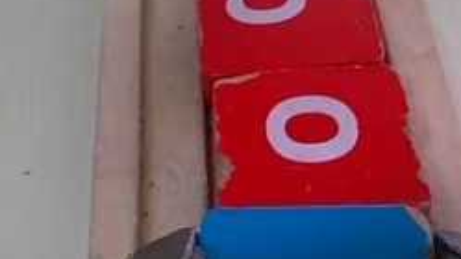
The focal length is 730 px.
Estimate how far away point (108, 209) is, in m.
0.114
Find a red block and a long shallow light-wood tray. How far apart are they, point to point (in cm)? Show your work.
Red block: at (302, 135), depth ~ 11.1 cm
Long shallow light-wood tray: at (150, 187), depth ~ 11.6 cm
Offset in the image plane ~ 2.5 cm
Depth offset = 11.6 - 11.1 = 0.5 cm
Total distance = sqrt(offset in the image plane**2 + depth offset**2) = sqrt(2.5**2 + 0.5**2) = 2.5 cm
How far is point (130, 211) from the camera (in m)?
0.113
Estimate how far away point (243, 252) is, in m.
0.096
